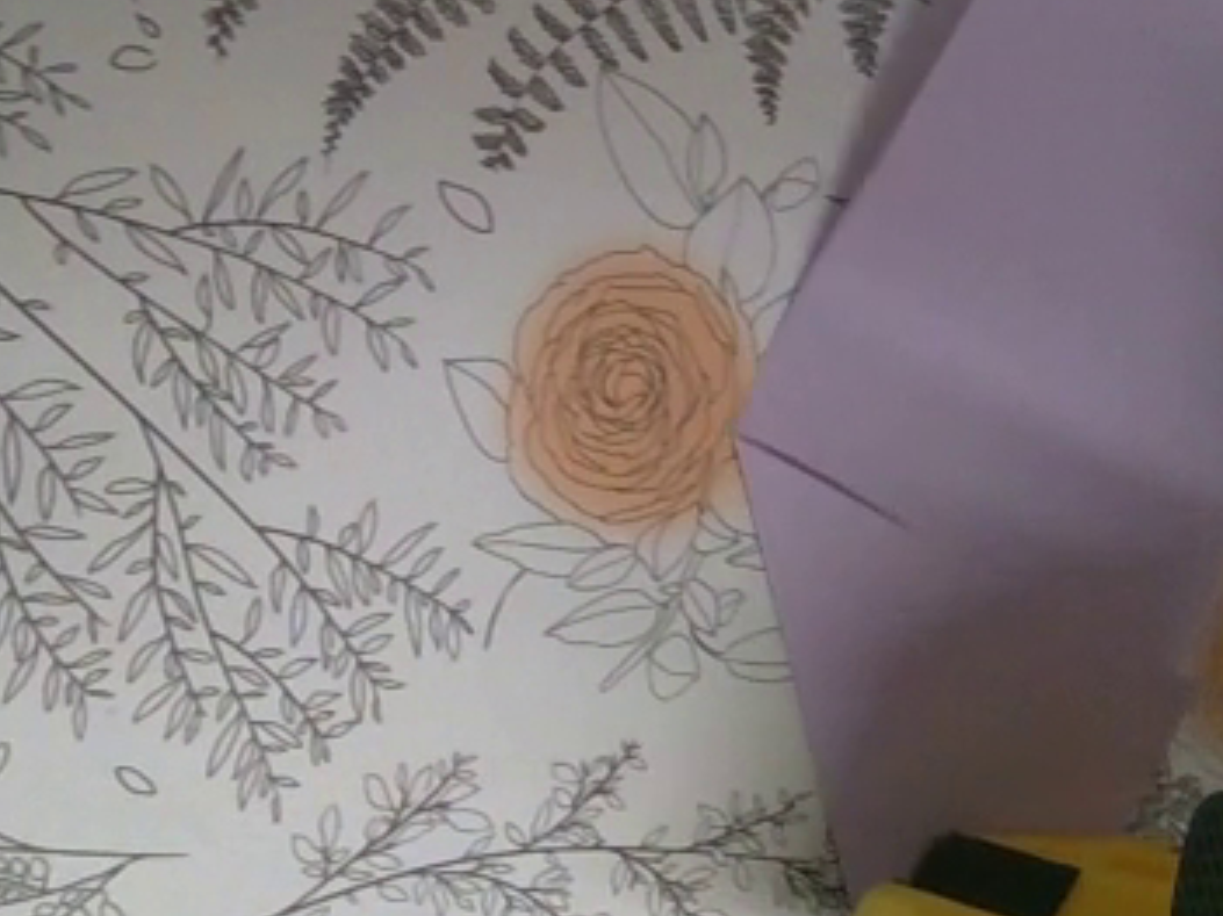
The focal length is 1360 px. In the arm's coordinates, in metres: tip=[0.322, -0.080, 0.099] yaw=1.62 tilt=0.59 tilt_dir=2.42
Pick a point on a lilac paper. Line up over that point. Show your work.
Lilac paper: pixel (1043, 363)
Where the gripper would land: (218, 616)
Error right in the image: about 0.138 m
Error up in the image: about 0.028 m
Image right, in the arm's axes = (cos(yaw), sin(yaw)) = (cos(1.62), sin(1.62)) = (-0.049, 0.999)
Image up, in the arm's axes = (-sin(yaw), cos(yaw)) = (-0.999, -0.049)
Move = error right * image right + error up * image up = 0.138 * (-0.049, 0.999) + 0.028 * (-0.999, -0.049) = (-0.035, 0.136) m
New position = tip + move = (0.322, -0.080) + (-0.035, 0.136) = (0.287, 0.056) m
Distance to move = sqrt((-0.035)^2 + 0.136^2) = 0.140 m
Already lined up (within 0.02 m)? 0.140 >= 0.02, so no
